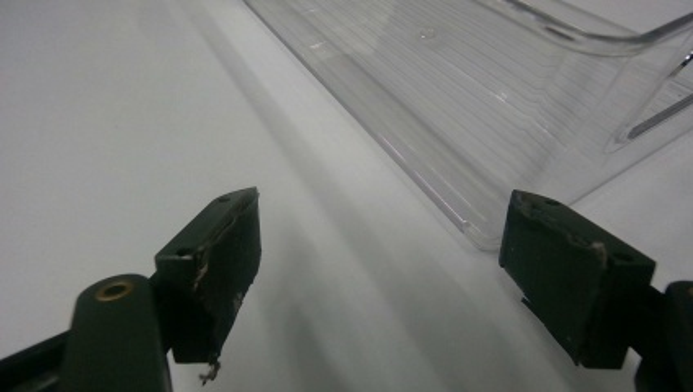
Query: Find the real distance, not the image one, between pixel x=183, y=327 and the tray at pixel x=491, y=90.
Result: About 17.6 cm, straight-line.
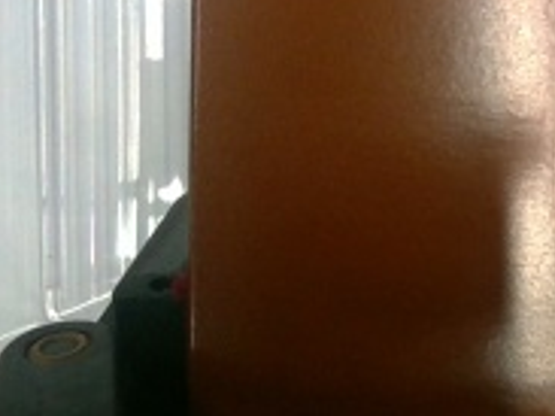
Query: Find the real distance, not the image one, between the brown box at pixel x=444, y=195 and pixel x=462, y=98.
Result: About 1.0 cm, straight-line.
